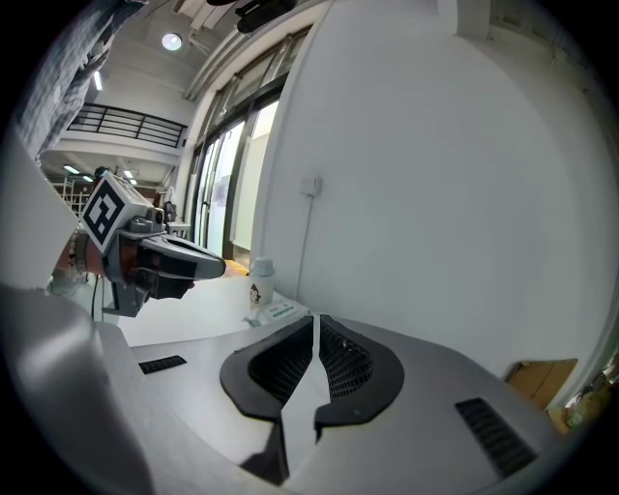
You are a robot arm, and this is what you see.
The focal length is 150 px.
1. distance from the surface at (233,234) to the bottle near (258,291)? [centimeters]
140.5cm
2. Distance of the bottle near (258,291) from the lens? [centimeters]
45.4cm
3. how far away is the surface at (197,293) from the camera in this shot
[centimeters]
48.4cm
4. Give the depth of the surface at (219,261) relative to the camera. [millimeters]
159mm
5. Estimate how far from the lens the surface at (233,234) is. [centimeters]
159.9cm
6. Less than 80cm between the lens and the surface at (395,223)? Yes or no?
yes
